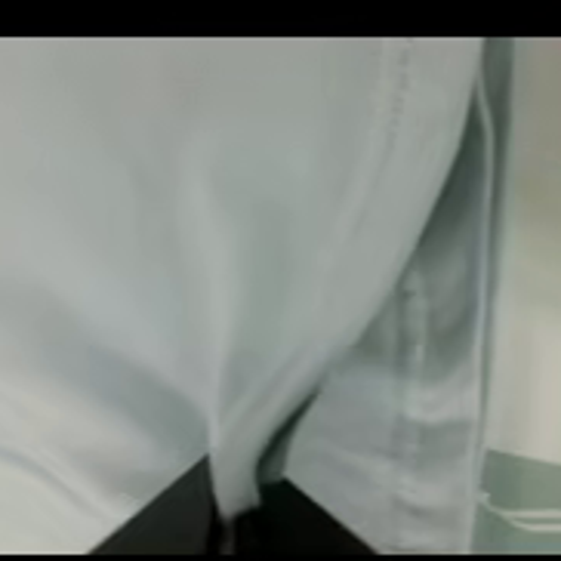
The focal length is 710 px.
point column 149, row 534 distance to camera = 132 mm
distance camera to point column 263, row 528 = 143 mm
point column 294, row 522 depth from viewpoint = 142 mm
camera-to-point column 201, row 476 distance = 169 mm
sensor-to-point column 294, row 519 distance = 144 mm
